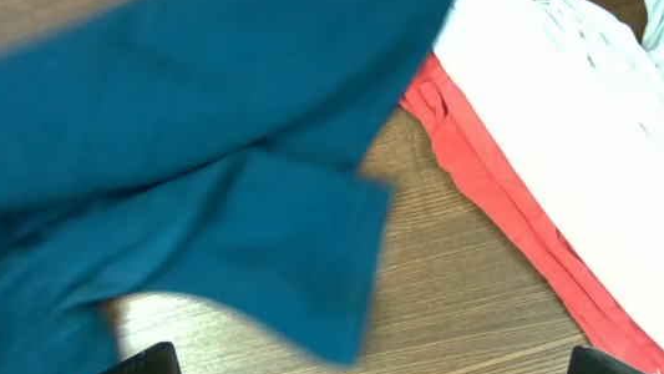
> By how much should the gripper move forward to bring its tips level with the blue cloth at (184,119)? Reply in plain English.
The along-axis distance from the fingertips to the blue cloth at (184,119) works out to 281 mm.
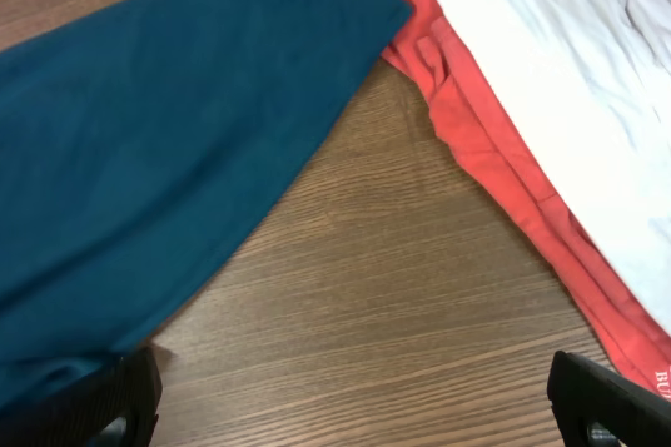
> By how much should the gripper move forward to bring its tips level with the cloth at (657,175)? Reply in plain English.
The along-axis distance from the fingertips to the cloth at (657,175) works out to 185 mm.
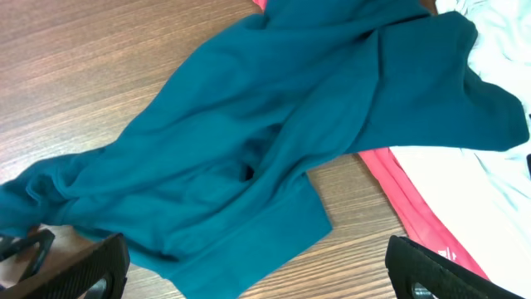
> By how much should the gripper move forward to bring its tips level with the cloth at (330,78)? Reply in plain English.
The along-axis distance from the fingertips to the cloth at (330,78) works out to 257 mm.
